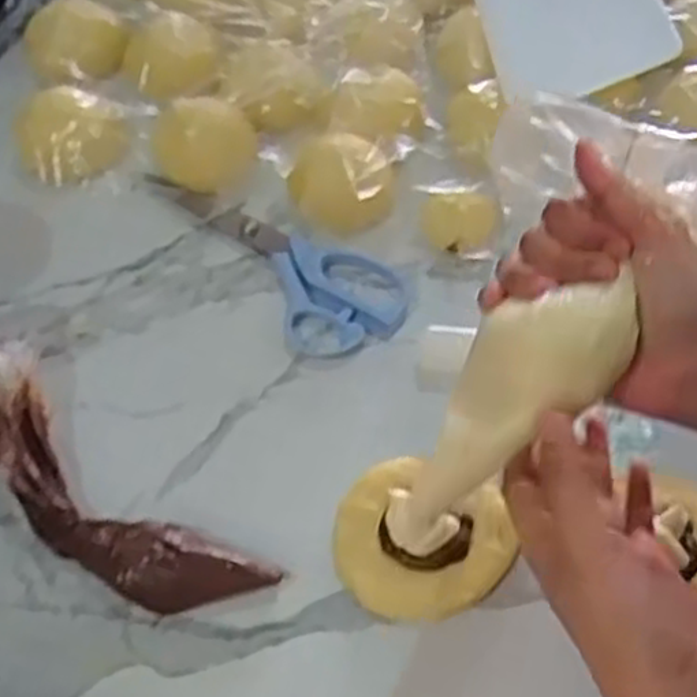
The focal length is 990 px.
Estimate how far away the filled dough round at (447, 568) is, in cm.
49.1
